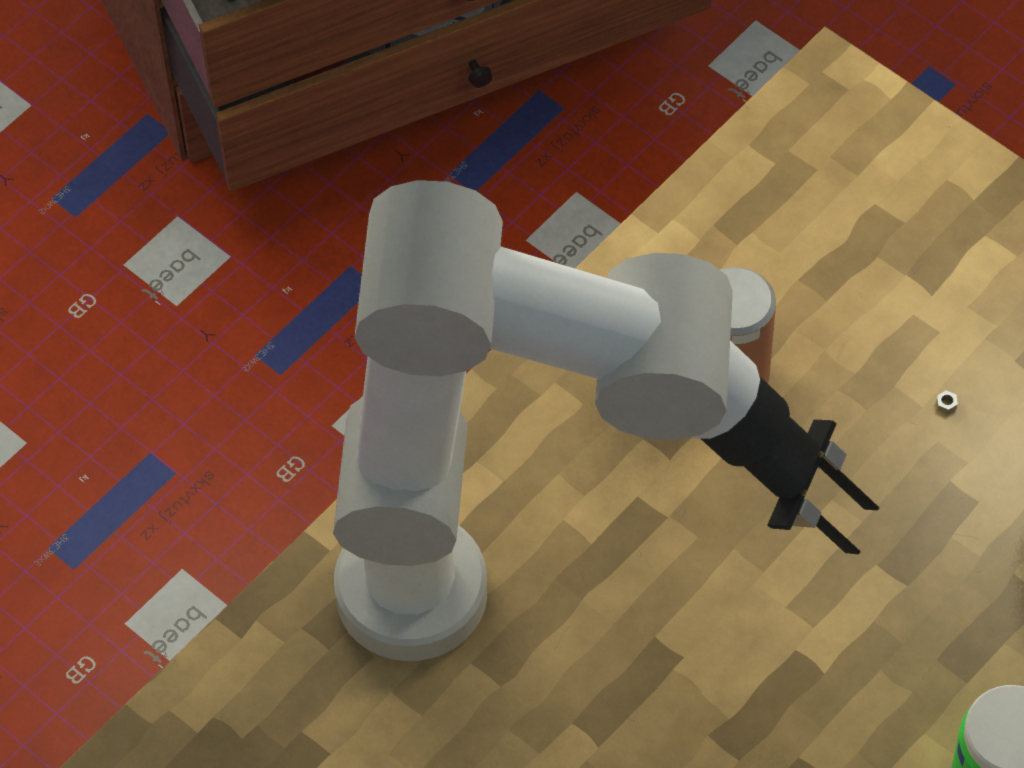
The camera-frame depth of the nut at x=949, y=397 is 2.89 m.
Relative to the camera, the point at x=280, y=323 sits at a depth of 3.98 m.
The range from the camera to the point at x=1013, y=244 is 2.98 m.
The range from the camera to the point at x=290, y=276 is 4.02 m.
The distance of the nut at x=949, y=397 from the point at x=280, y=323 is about 1.26 m.
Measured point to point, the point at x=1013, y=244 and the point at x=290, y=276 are 1.25 m apart.
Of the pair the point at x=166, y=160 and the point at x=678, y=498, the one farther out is the point at x=166, y=160.
